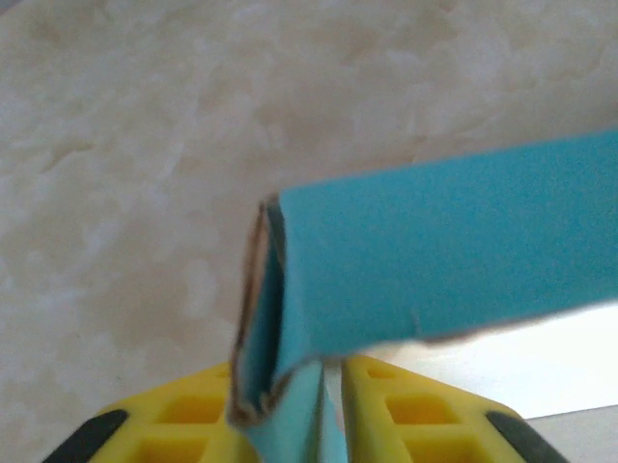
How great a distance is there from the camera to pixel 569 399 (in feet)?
0.466

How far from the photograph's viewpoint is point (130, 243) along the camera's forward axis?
0.178m

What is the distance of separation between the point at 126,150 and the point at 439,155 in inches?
6.20

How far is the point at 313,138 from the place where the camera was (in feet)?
0.624

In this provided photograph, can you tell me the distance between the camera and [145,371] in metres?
0.158

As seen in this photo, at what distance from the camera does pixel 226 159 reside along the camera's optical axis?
18.9 cm

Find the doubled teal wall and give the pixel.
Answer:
(443,259)

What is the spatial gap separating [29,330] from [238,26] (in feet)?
0.625

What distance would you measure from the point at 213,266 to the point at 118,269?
0.148 feet

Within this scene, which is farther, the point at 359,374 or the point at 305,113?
the point at 305,113

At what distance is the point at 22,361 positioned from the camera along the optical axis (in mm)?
163

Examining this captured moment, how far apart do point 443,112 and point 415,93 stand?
1.8 centimetres

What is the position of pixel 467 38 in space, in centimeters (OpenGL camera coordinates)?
(9.0, 10.7, -20.5)

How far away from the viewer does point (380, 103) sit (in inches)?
7.66

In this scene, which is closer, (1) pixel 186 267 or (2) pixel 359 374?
(2) pixel 359 374

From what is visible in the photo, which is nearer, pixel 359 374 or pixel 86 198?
pixel 359 374

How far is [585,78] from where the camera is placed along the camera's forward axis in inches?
7.55

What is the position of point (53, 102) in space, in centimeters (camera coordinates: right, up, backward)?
(-13.8, 7.3, -20.8)
